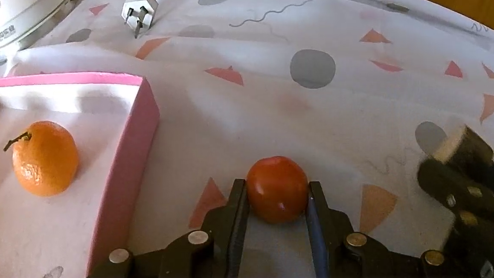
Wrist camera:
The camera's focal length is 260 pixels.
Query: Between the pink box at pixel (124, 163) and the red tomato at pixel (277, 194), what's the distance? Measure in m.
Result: Roughly 0.067 metres.
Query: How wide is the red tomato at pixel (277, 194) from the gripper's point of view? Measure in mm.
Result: roughly 26 millimetres
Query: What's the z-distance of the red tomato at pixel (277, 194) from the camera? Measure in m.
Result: Maybe 0.107 metres.
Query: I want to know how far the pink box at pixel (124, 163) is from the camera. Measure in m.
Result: Looks like 0.098 metres.
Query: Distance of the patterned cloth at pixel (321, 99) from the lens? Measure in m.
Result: Close to 0.168 metres.
